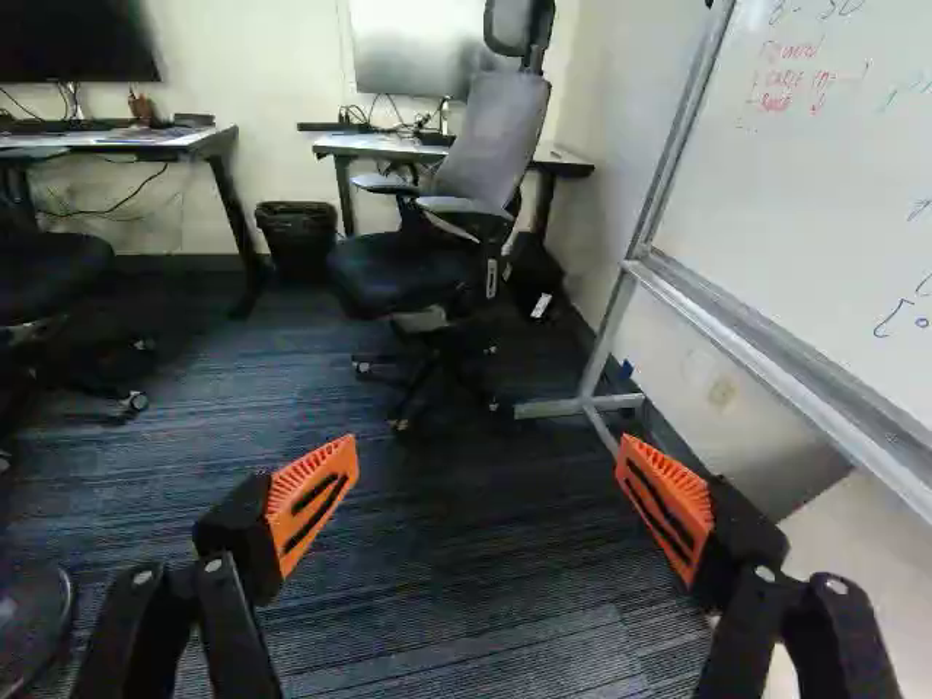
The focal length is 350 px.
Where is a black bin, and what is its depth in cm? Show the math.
Position in the image: (297, 241)
Endpoints: (295, 201), (295, 283)
Apparent size = 283 - 201 = 82 px
Actual size ≈ 44.9 cm
Distance from the camera = focal length × actual size / apparent size = 350 × 44.9 / 82 = 191.6 cm
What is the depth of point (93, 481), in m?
1.022
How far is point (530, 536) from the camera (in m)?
1.036
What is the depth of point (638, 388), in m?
1.458
